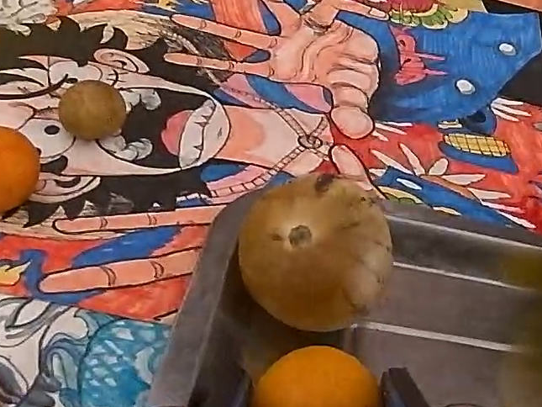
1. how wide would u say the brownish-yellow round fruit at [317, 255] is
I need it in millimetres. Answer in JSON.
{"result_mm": 47}
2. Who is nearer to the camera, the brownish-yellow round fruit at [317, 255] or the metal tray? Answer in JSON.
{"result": "brownish-yellow round fruit"}
